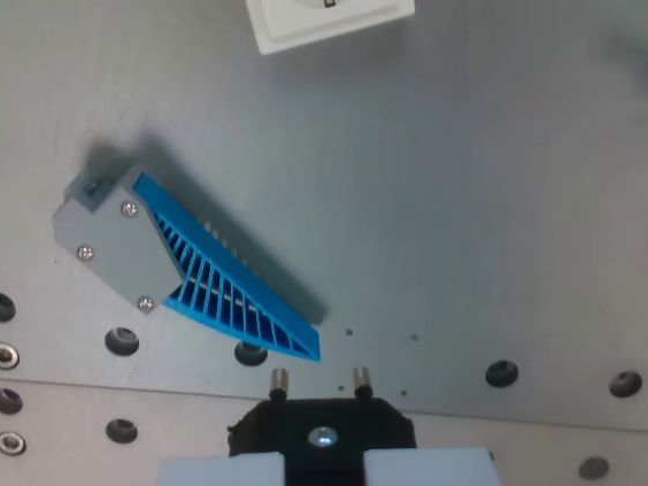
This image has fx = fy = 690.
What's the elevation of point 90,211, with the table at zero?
Relative to the table, the height of point 90,211 is 3.9 cm.
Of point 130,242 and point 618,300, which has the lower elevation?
Of point 130,242 and point 618,300, point 618,300 is lower.
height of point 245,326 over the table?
Measured up from the table, point 245,326 is at 2.6 cm.
